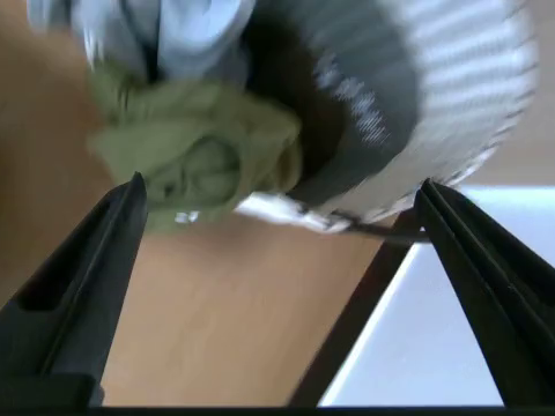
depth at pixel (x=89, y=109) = 63.3 centimetres
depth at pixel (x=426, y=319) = 84.3 centimetres
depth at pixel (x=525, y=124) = 70.0 centimetres
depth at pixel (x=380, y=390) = 83.2 centimetres
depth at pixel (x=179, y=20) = 30.3 centimetres
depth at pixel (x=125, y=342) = 71.4 centimetres
